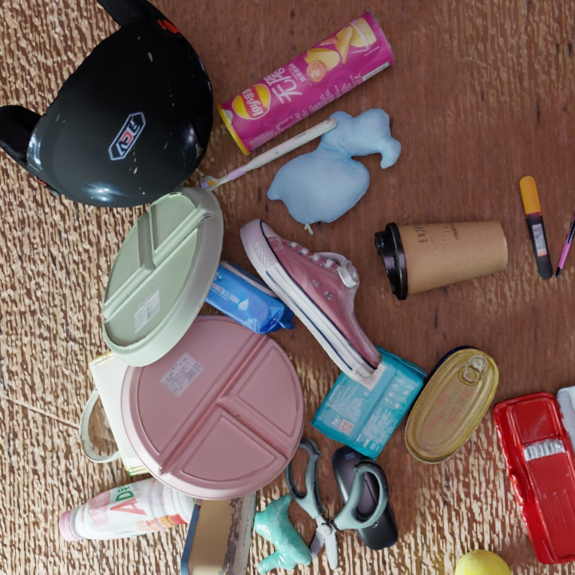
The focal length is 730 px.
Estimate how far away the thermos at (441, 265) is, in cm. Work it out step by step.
Opposite edges: (383, 265), (503, 229)
Real span parallel to the image plane ≈ 14.6 cm
Apparent span = √((503 - 383)² + (265 - 229)²) = 125 px
Distance from the camera = focal length · real span / apparent span = 730 · 14.6 / 125 = 85.3 cm
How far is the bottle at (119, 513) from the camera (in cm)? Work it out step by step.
Opposite edges: (59, 530), (193, 498)
Real span parallel to the image plane ≈ 17.9 cm
Apparent span = √((193 - 59)² + (530 - 498)²) = 138 px
Distance from the camera = focal length · real span / apparent span = 730 · 17.9 / 138 = 94.7 cm
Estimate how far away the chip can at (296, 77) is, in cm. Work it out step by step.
Opposite edges: (229, 132), (384, 34)
Real span parallel to the image plane ≈ 22.2 cm
Apparent span = √((384 - 229)² + (132 - 34)²) = 183 px
Distance from the camera = focal length · real span / apparent span = 730 · 22.2 / 183 = 88.6 cm
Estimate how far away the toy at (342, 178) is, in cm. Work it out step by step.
Opposite edges: (388, 114), (291, 215)
Real span parallel to the image plane ≈ 17.0 cm
Apparent span = √((388 - 291)² + (215 - 114)²) = 140 px
Distance from the camera = focal length · real span / apparent span = 730 · 17.0 / 140 = 88.6 cm
